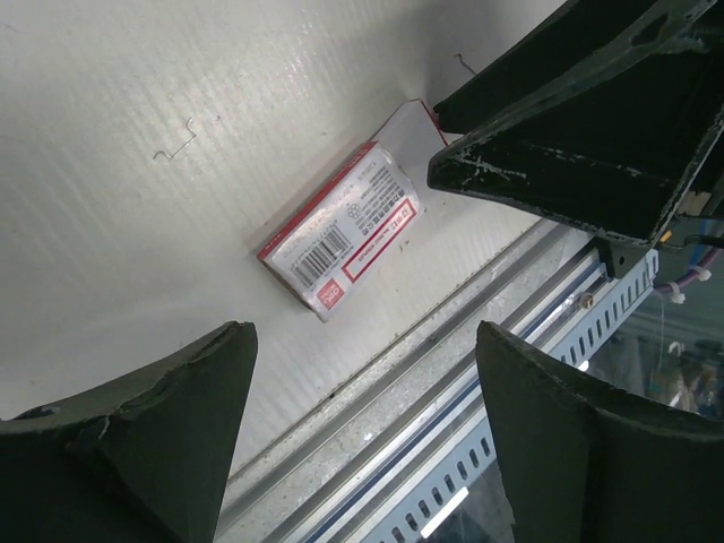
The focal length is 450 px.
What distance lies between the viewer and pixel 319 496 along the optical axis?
0.22 metres

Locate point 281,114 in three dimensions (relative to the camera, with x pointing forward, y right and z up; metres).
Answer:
(0.169, -0.031, 0.062)

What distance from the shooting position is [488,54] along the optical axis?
0.712 ft

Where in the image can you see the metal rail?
(453,373)

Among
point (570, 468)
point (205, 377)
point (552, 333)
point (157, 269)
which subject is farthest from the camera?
point (552, 333)

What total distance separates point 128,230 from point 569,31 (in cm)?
18.0

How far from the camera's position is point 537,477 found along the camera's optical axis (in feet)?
0.30

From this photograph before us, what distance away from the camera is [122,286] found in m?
0.15

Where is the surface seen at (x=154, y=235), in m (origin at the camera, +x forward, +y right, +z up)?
(0.154, -0.073, 0.014)

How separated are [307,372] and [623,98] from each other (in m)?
0.16

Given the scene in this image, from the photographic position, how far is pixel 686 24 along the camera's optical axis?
10.8 cm

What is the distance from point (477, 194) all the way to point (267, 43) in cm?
9.5

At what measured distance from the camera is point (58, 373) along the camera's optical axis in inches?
5.77

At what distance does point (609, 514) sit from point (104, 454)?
77mm

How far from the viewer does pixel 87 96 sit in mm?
136

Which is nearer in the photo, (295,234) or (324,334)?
(295,234)

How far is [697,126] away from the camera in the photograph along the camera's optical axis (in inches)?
4.86

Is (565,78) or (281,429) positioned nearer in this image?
(565,78)
